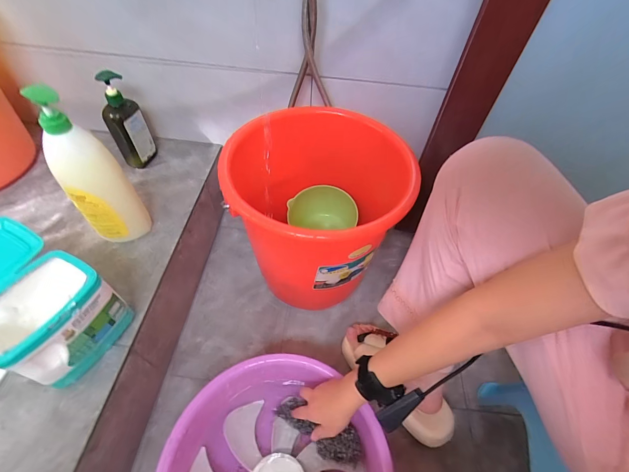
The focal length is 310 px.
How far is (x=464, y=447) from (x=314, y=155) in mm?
654

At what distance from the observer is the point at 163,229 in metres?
0.644

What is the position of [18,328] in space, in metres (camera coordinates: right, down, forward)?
(-0.413, 0.129, 0.433)

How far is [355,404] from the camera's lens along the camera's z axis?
437mm

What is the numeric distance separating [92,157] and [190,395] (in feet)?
1.563

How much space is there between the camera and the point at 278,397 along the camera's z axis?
605mm

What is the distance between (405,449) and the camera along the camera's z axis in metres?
0.588

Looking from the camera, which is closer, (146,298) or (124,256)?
(146,298)

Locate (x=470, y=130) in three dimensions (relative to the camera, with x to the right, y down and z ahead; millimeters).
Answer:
(303, -205, 604)

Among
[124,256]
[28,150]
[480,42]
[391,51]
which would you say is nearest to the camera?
[480,42]

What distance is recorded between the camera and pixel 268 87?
0.667 meters

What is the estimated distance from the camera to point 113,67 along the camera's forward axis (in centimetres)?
65.7

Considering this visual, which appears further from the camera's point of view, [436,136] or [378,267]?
[378,267]

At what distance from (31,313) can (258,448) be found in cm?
43.2

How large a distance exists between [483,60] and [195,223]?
62.7cm

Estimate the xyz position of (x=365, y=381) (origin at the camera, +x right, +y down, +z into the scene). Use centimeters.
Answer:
(6.9, 19.8, 42.1)

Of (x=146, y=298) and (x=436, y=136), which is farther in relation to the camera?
(x=436, y=136)

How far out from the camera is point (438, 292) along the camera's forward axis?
0.445 metres

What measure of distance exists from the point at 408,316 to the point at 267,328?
33.9cm

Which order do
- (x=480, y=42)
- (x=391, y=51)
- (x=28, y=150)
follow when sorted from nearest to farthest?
(x=480, y=42) → (x=391, y=51) → (x=28, y=150)

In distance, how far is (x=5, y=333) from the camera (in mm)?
420

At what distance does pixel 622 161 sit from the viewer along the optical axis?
0.812 meters

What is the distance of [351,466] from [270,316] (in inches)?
13.17
